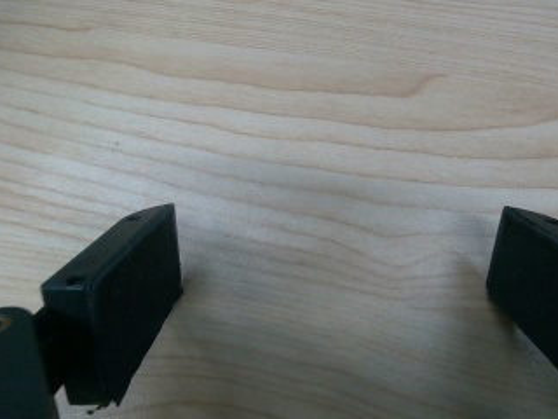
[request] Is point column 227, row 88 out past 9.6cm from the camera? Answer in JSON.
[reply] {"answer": true}
